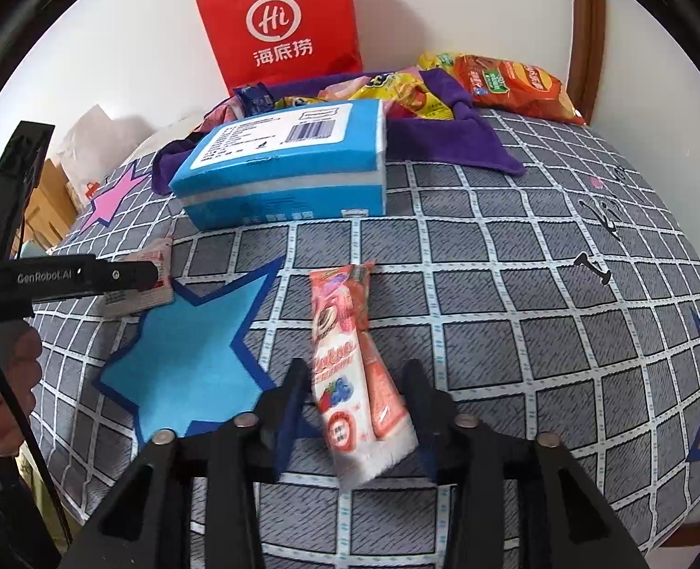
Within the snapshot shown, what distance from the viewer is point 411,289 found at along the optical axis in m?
0.152

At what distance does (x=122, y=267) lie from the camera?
0.136m

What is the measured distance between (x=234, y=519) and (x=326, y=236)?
0.534ft

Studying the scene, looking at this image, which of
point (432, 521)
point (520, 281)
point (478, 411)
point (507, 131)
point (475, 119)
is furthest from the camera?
point (507, 131)

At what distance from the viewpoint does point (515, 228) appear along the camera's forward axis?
16.8 centimetres

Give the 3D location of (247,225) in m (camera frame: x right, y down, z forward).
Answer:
(-0.077, -0.045, 0.201)

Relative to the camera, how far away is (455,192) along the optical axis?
0.195m

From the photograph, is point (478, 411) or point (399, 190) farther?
point (399, 190)

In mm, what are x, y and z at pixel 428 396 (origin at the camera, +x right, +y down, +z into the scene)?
(26, 37, 86)

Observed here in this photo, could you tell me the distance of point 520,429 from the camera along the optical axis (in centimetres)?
9.7

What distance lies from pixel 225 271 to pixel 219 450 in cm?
14.2

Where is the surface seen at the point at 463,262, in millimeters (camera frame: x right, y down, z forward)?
(67, -14, 158)

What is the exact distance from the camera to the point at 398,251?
16.8cm

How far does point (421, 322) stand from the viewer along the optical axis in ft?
0.452

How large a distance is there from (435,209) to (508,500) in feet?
0.589

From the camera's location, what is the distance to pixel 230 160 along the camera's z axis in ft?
0.536

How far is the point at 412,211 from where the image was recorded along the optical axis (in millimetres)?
187

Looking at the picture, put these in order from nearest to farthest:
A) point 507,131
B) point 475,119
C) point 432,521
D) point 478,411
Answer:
point 432,521, point 478,411, point 475,119, point 507,131

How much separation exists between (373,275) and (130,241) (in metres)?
0.253

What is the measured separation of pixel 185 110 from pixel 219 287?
1.889 feet

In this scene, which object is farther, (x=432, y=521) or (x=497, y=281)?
(x=497, y=281)

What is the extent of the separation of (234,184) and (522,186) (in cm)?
21.9

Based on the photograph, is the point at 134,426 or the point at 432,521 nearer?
the point at 432,521
